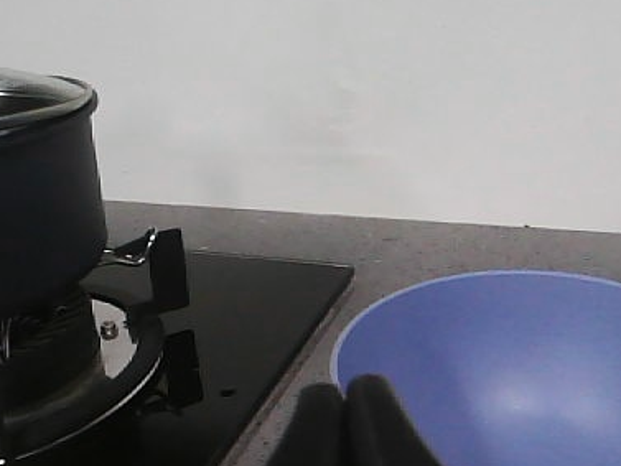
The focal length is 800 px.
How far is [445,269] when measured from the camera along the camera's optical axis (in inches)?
21.31

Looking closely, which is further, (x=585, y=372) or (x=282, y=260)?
(x=282, y=260)

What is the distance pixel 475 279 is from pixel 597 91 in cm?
25.5

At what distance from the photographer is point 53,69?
672mm

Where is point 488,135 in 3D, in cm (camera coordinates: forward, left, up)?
(58.9, -13.1, 7.2)

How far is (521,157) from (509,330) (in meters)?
0.245

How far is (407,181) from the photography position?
621 mm

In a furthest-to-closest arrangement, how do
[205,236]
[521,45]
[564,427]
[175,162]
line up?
[175,162], [205,236], [521,45], [564,427]

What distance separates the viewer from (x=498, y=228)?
0.602 meters

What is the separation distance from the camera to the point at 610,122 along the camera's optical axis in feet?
1.837

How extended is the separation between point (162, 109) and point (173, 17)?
0.075 metres

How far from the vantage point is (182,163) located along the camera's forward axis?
67.2 cm

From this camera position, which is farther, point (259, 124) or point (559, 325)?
point (259, 124)

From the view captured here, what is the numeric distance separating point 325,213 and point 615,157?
0.226m

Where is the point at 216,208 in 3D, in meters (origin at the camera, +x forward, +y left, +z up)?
(0.682, 0.079, 0.021)

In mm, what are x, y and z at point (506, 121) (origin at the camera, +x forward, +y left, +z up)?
(581, -143, 82)

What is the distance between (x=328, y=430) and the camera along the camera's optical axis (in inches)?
3.78

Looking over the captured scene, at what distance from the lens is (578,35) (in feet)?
1.787

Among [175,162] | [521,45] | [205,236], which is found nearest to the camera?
[521,45]

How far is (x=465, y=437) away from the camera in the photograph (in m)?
0.361

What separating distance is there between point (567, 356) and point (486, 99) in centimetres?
26.1

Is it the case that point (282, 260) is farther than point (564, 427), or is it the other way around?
point (282, 260)

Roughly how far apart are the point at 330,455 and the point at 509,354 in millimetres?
303
